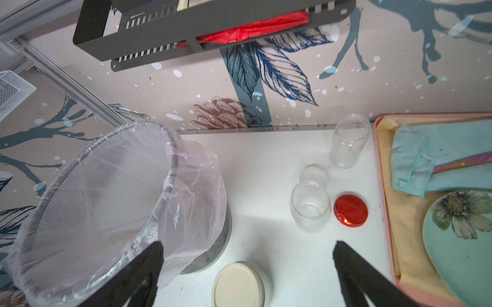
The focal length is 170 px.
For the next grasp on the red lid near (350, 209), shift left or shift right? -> Right.
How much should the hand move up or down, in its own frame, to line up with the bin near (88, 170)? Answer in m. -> 0.079 meters down.
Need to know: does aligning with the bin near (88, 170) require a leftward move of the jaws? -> Yes.
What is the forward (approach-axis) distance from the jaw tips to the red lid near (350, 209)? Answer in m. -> About 0.218 meters.
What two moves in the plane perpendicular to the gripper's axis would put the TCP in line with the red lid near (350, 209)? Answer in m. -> 0.220 meters to the right, then 0.181 meters down.
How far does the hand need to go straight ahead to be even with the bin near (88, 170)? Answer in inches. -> About 7.8 inches.
